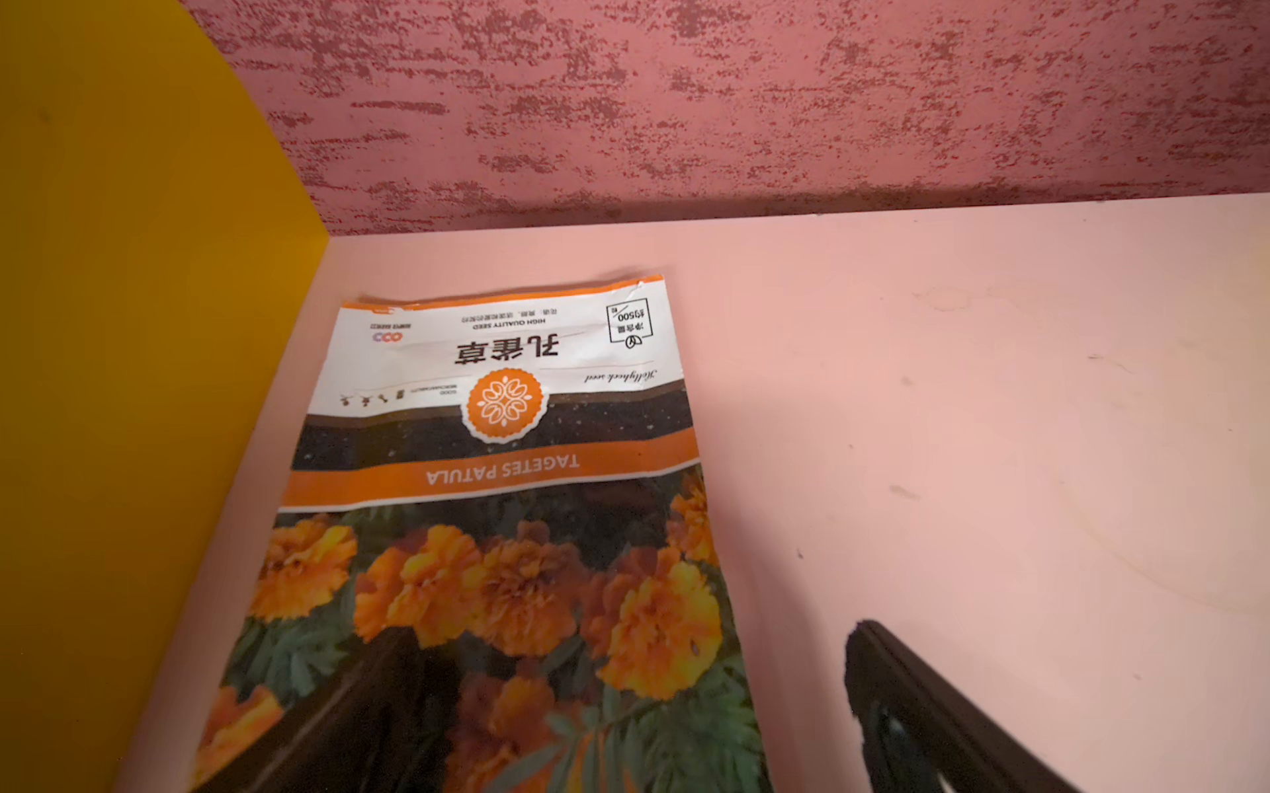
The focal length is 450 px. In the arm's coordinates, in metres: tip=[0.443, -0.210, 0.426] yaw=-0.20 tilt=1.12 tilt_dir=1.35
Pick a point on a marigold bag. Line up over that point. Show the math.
Marigold bag: pixel (491, 632)
Where the gripper would land: (629, 649)
Gap right in the image ≈ -0.031 m
Gap up in the image ≈ 0.004 m
Image right, in the arm's axes = (cos(yaw), sin(yaw)) = (cos(-0.20), sin(-0.20)) = (0.980, -0.199)
Image up, in the arm's axes = (-sin(yaw), cos(yaw)) = (0.199, 0.980)
Move = gap right * image right + gap up * image up = -0.031 * (0.980, -0.199) + 0.004 * (0.199, 0.980) = (-0.030, 0.010) m
New position = tip + move = (0.443, -0.210) + (-0.030, 0.010) = (0.413, -0.200) m
Distance to move = sqrt((-0.030)^2 + 0.010^2) = 0.032 m
Lined up already (within 0.02 m)? 0.032 >= 0.02, so no
